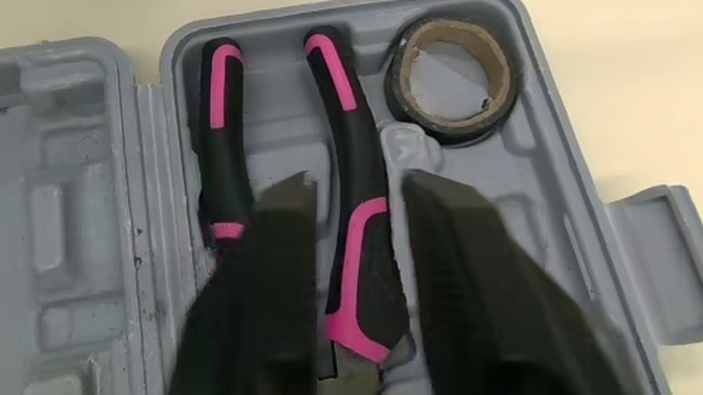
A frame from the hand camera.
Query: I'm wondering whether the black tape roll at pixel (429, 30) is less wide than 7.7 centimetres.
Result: Yes
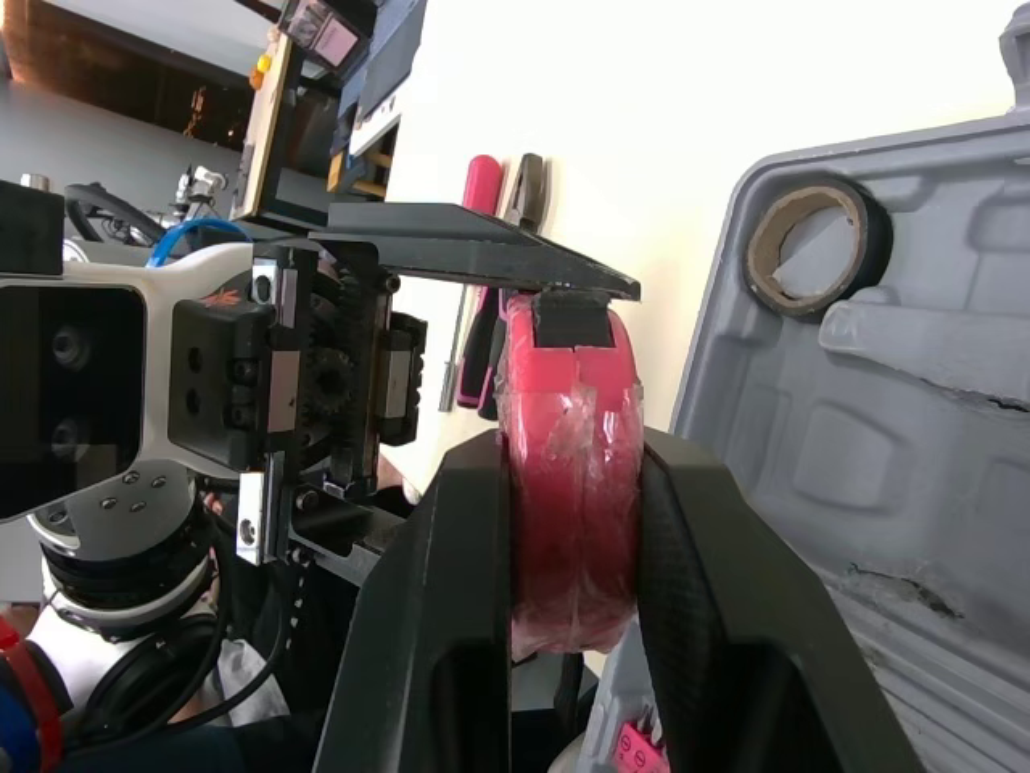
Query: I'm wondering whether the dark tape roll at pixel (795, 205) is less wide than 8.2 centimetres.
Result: Yes
